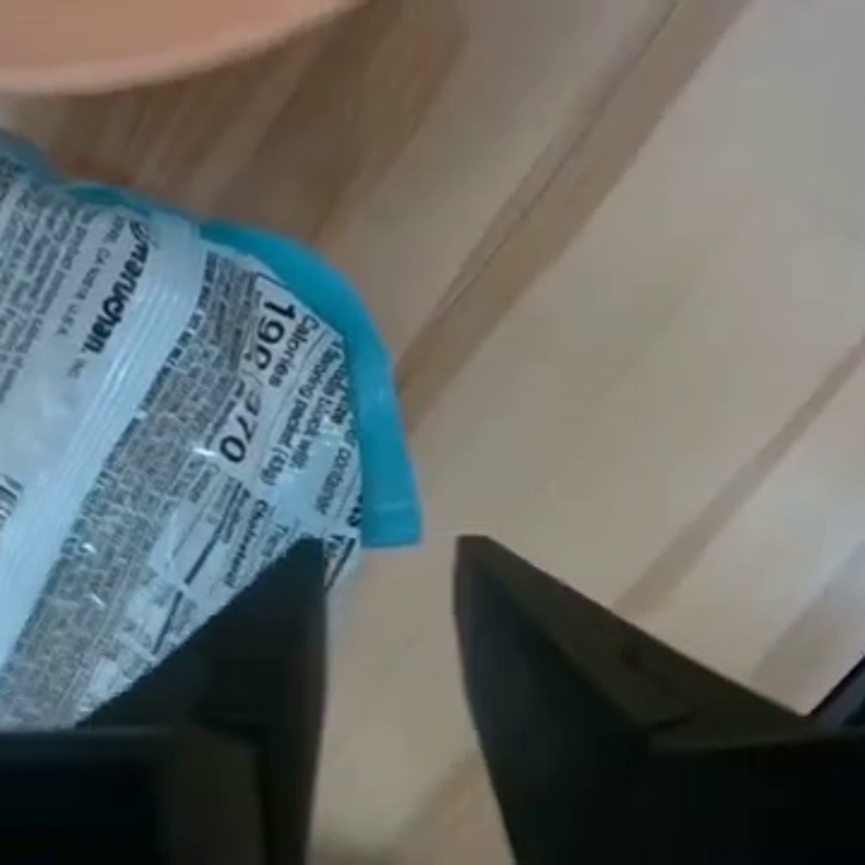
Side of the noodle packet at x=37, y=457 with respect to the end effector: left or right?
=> Left.
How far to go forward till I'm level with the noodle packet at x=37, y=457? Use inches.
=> 0.8 inches.
